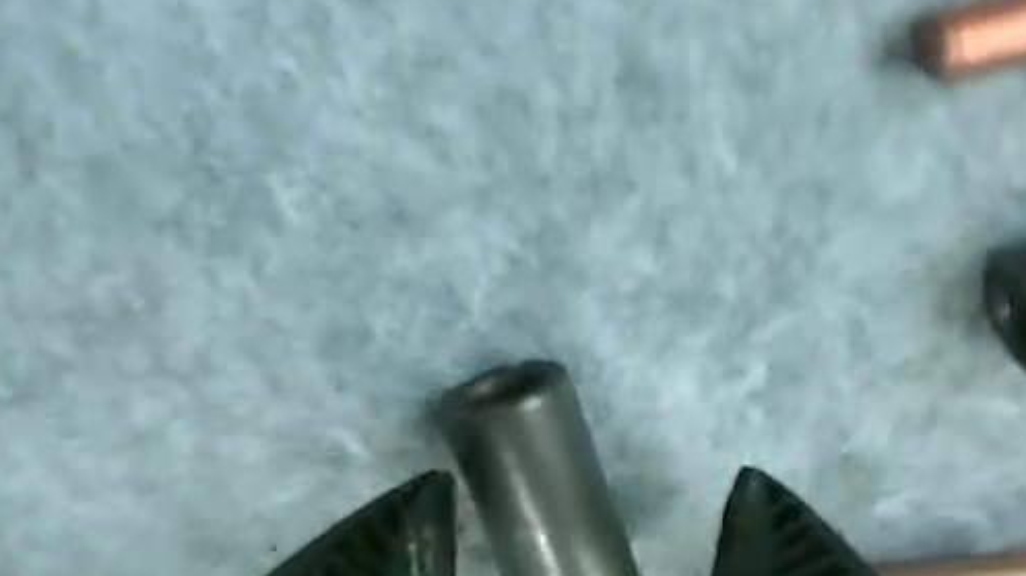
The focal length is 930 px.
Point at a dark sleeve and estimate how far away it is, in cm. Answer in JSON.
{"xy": [539, 494], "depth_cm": 11.8}
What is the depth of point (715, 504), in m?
0.137
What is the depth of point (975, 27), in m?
0.115
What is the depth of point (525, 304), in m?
0.126
